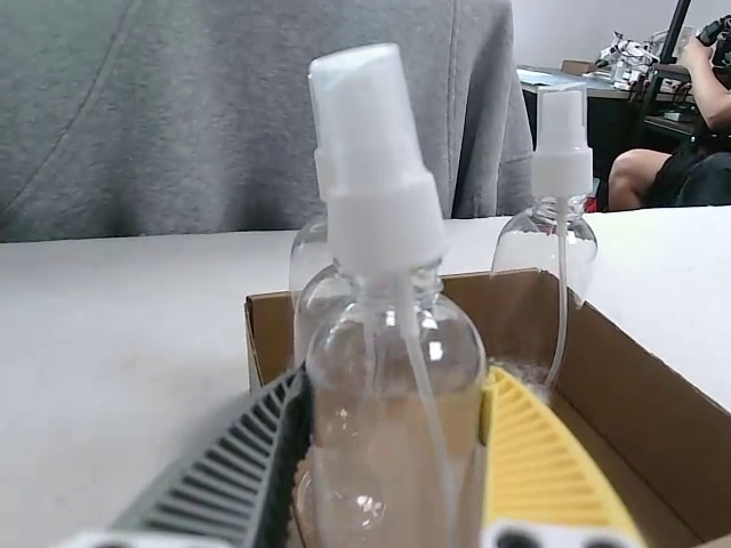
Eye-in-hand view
- What's the camera depth reading for the spot at 418,395?
A. 21.4 cm B. 5.5 cm C. 10.8 cm D. 2.8 cm
- C. 10.8 cm
- Camera-wise, the spot at 58,49 or the spot at 436,452, which is closer?
A. the spot at 58,49 B. the spot at 436,452
- B. the spot at 436,452
- What's the distance from my viewpoint to the spot at 303,413?
A. 11.7 cm B. 17.0 cm C. 8.0 cm D. 24.8 cm
- A. 11.7 cm
- What distance separates the spot at 58,49 from the spot at 138,249?
A. 1.7 cm B. 6.8 cm C. 3.4 cm D. 13.9 cm
- D. 13.9 cm
- The spot at 229,239: less than 20 cm from camera?
A. No B. Yes
- A. No
- How much is the distance from the spot at 418,395 to the spot at 229,239?
A. 32.8 cm B. 46.0 cm
- A. 32.8 cm
